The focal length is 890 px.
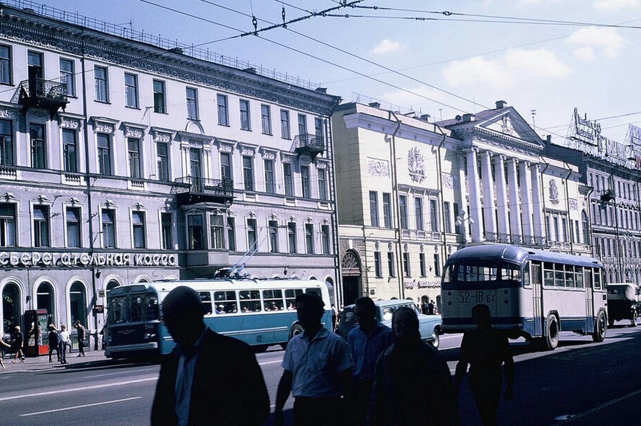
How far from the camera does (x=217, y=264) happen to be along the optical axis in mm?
44880

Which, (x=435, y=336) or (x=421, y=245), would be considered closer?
(x=435, y=336)

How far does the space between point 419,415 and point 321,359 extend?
4.92 feet

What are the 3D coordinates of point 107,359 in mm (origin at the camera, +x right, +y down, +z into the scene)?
(-8016, 5537, 33604)

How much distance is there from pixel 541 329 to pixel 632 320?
18.1m

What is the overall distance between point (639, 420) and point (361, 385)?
5.25m

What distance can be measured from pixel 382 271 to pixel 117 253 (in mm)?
22200

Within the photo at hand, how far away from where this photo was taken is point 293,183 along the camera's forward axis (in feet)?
173

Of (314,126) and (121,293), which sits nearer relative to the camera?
(121,293)

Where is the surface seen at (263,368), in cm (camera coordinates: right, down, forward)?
(-145, 394, 2254)

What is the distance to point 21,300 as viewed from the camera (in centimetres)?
3629

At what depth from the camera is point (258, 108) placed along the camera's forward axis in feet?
165

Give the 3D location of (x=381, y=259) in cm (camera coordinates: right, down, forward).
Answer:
(400, 308, 5863)

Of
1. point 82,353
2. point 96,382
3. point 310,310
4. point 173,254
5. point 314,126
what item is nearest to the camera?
point 310,310

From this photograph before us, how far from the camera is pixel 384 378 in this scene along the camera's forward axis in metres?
5.99

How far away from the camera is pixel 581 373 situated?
19111 millimetres

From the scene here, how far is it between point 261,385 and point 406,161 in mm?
58484

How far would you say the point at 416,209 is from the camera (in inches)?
2500

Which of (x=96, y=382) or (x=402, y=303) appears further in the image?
(x=402, y=303)

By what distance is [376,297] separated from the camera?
57.5m

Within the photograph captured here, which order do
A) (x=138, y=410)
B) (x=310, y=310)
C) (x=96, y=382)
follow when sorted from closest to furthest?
(x=310, y=310)
(x=138, y=410)
(x=96, y=382)

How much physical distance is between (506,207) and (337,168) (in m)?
23.9

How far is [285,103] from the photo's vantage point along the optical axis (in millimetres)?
52649
